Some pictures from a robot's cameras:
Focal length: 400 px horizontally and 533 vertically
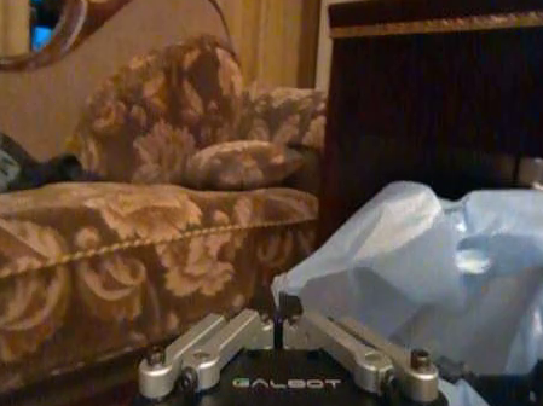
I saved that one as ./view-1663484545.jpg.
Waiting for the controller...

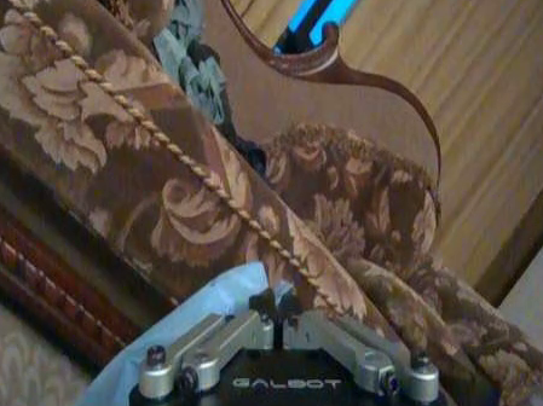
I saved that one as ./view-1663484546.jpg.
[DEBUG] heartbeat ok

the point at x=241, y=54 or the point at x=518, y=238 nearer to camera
point at x=241, y=54

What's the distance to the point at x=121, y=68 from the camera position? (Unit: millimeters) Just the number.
588

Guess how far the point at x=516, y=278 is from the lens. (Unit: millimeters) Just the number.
3099

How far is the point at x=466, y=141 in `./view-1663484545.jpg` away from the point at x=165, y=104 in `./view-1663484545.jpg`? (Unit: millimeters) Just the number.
1202

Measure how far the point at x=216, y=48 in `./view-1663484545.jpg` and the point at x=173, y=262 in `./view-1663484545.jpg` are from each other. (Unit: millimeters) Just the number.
1073

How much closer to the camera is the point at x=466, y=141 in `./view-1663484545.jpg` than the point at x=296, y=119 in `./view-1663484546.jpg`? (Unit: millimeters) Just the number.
1038

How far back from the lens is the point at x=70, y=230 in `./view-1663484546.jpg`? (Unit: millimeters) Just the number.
668

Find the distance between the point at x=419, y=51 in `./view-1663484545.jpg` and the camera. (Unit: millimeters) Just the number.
604

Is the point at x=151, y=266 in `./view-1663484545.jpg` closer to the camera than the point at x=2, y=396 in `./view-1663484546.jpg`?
nope

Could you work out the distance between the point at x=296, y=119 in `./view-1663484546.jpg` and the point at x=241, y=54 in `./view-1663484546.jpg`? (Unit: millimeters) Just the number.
297

